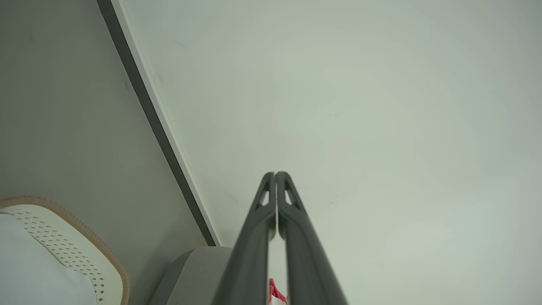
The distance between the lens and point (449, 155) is 67 cm.
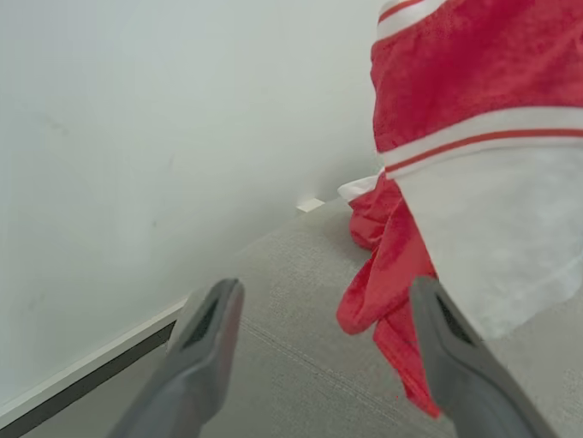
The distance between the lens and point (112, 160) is 57 cm.
